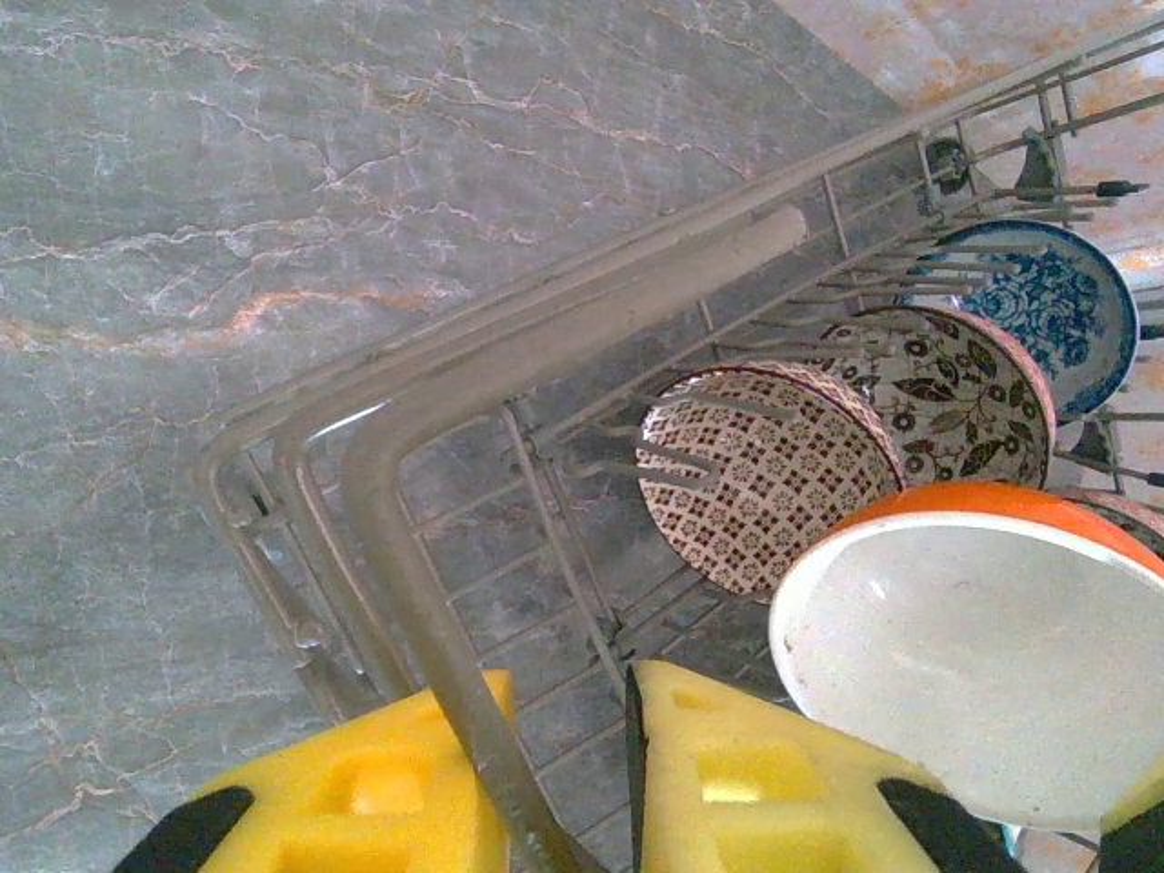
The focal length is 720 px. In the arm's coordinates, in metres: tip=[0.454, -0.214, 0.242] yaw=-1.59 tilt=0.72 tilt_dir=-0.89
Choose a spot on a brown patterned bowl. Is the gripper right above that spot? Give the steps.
Brown patterned bowl: pixel (755, 477)
Where the gripper would land: (269, 525)
Offset right in the image ≈ 0.189 m
Offset up in the image ≈ 0.015 m
Image right, in the arm's axes = (cos(yaw), sin(yaw)) = (cos(-1.59), sin(-1.59)) = (-0.019, -1.000)
Image up, in the arm's axes = (-sin(yaw), cos(yaw)) = (1.000, -0.019)
Move = offset right × image right + offset up × image up = 0.189 × (-0.019, -1.000) + 0.015 × (1.000, -0.019) = (0.011, -0.189) m
New position = tip + move = (0.454, -0.214) + (0.011, -0.189) = (0.465, -0.403) m
Distance to move = √(0.011² + (-0.189)²) = 0.189 m
Lined up (within 0.02 m)? 0.189 ≥ 0.02, so no
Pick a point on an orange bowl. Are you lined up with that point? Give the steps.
Orange bowl: pixel (964, 655)
Where the gripper would land: (269, 525)
Offset right in the image ≈ 0.178 m
Offset up in the image ≈ -0.039 m
Image right, in the arm's axes = (cos(yaw), sin(yaw)) = (cos(-1.59), sin(-1.59)) = (-0.019, -1.000)
Image up, in the arm's axes = (-sin(yaw), cos(yaw)) = (1.000, -0.019)
Move = offset right × image right + offset up × image up = 0.178 × (-0.019, -1.000) + (-0.039) × (1.000, -0.019) = (-0.042, -0.177) m
New position = tip + move = (0.454, -0.214) + (-0.042, -0.177) = (0.412, -0.391) m
Distance to move = √((-0.042)² + (-0.177)²) = 0.182 m
Lined up (within 0.02 m)? 0.182 ≥ 0.02, so no
